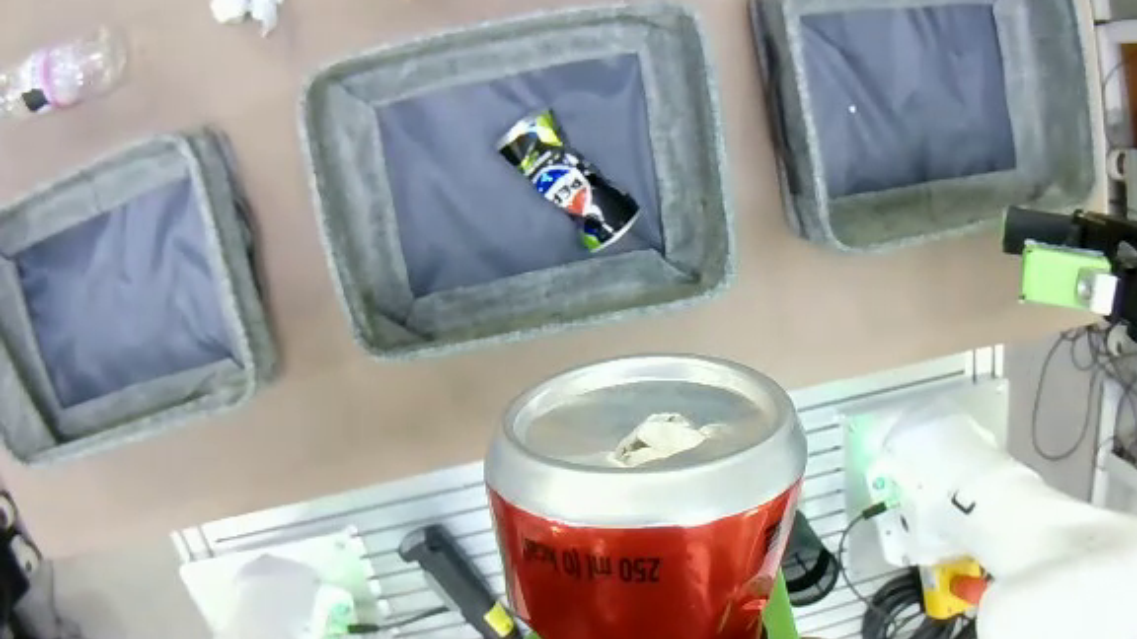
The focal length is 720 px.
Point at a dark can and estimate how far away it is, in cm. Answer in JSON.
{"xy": [559, 172], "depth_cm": 49.6}
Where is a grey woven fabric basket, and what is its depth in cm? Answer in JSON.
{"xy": [449, 253], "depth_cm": 54.4}
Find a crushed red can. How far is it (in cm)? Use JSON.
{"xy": [646, 474], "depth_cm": 9.3}
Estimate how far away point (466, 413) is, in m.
0.601
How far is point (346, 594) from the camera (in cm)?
78.1
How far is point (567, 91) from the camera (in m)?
0.513
